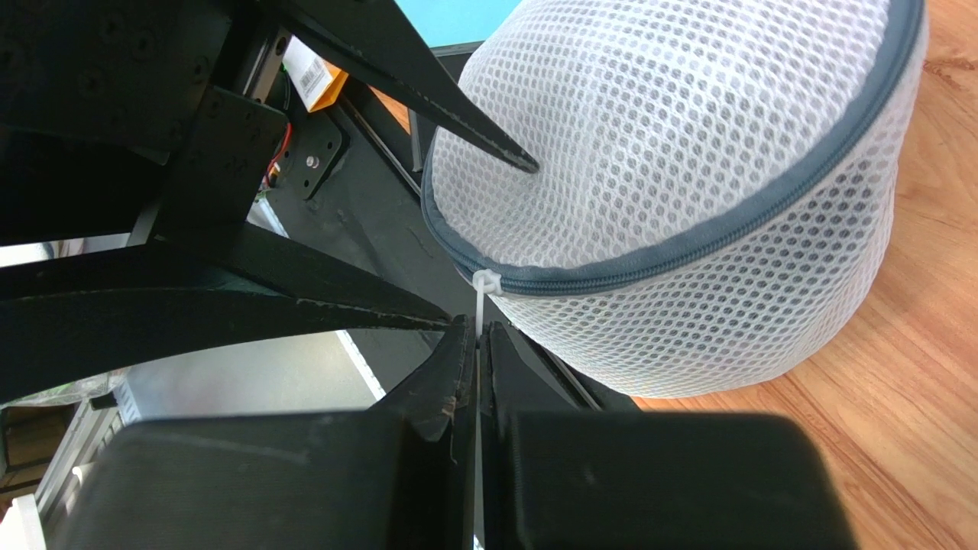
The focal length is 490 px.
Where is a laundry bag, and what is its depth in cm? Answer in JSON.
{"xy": [707, 113], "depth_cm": 13.0}
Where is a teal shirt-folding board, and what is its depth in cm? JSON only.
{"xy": [439, 27], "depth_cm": 32.8}
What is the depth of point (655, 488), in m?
0.031
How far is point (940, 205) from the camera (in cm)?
20.4
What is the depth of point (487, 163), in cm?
16.3
